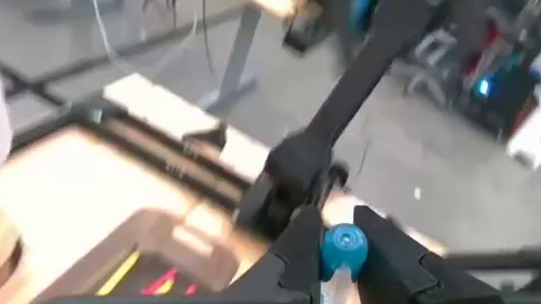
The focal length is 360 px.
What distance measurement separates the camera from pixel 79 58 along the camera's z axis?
92.05 inches

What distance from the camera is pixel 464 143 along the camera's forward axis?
341.0 cm

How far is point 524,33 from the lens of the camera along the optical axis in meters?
3.589

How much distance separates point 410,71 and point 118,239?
4.229 meters

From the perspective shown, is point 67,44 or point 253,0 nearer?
point 253,0

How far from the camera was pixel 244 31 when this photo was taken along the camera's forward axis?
2187 millimetres

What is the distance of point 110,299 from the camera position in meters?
0.037

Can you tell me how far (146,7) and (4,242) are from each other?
9.885ft

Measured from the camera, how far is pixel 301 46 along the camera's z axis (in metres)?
1.943

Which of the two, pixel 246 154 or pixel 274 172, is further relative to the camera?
pixel 246 154

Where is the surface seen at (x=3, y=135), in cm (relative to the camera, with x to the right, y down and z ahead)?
(-21.8, -1.3, 31.7)

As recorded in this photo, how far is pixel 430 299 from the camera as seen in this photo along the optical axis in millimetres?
55

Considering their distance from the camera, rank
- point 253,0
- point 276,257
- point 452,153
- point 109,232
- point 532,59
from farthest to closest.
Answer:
point 532,59
point 452,153
point 253,0
point 109,232
point 276,257

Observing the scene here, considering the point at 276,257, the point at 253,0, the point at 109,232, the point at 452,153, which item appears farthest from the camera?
the point at 452,153

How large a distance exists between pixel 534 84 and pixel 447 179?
6.376ft

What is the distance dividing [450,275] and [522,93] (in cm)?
463.6

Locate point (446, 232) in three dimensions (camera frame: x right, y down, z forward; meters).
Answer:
(1.169, 0.536, 2.271)

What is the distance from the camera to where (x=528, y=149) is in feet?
11.485

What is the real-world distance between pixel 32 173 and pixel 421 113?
3616 mm

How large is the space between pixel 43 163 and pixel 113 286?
9.02 inches

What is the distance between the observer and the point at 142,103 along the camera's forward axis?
72.0 cm

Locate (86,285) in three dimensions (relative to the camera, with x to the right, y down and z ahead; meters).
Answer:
(-0.202, 0.148, 0.411)

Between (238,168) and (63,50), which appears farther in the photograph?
(63,50)
